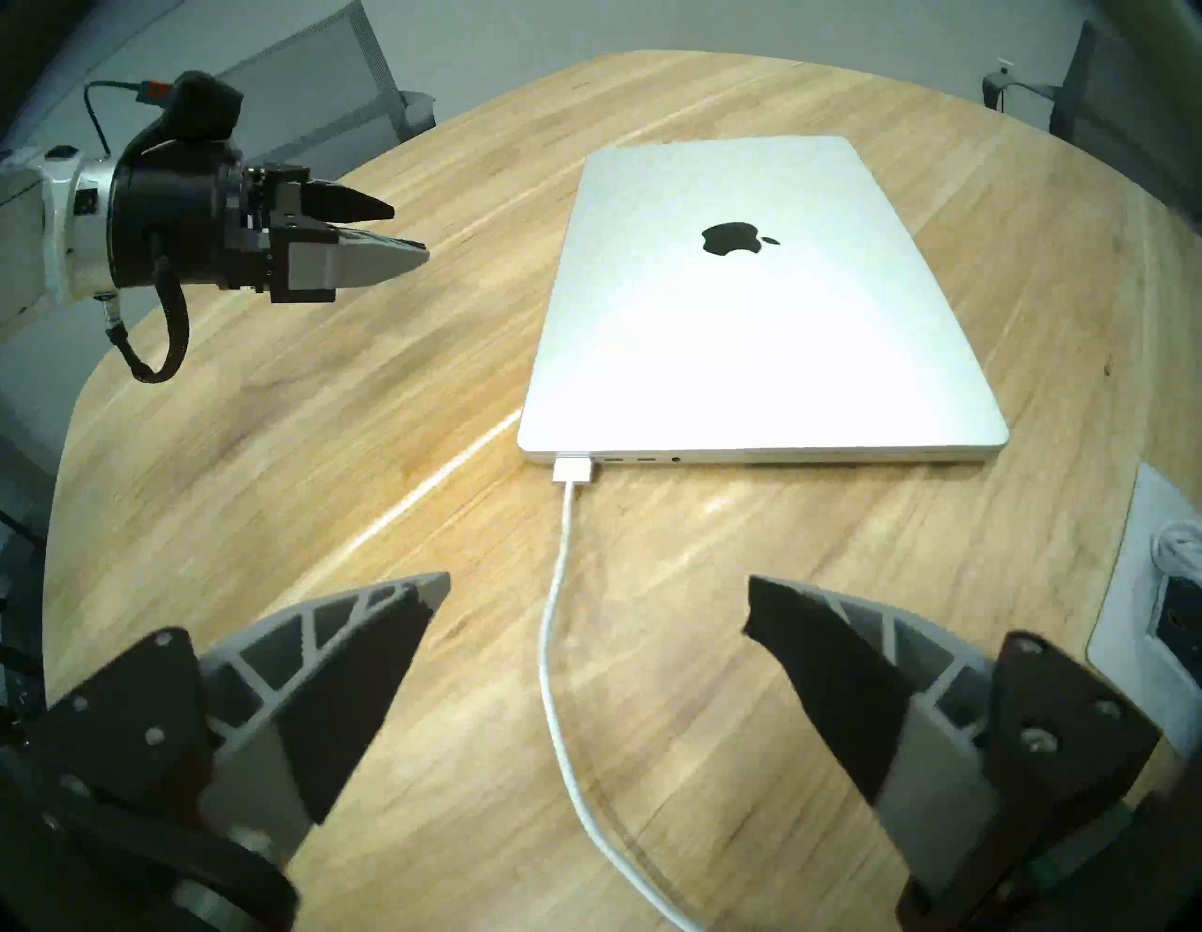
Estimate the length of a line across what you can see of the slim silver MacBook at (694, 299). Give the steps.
Actual size: about 21.8 cm
Edge pixels: (549, 301), (944, 297)
Apparent size = sqrt((944 - 549)^2 + (301 - 297)^2) = 395 px
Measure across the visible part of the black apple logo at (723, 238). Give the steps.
Actual size: about 3.4 cm
Edge pixels: (704, 240), (758, 236)
Apparent size = sqrt((758 - 704)^2 + (240 - 236)^2) = 54 px
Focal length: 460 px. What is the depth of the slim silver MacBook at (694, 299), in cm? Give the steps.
Distance = focal length * actual size / apparent size = 460 * 21.8 / 395 = 25.4 cm
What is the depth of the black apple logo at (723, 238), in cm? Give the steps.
Distance = focal length * actual size / apparent size = 460 * 3.4 / 54 = 29.0 cm
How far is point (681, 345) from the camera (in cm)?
22.8
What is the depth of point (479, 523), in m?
0.211
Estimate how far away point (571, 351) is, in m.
0.239
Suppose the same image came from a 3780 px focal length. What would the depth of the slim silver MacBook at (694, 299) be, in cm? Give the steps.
Distance = focal length * actual size / apparent size = 3780 * 21.8 / 395 = 208.6 cm
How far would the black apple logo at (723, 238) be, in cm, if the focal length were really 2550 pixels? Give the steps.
Distance = focal length * actual size / apparent size = 2550 * 3.4 / 54 = 160.6 cm
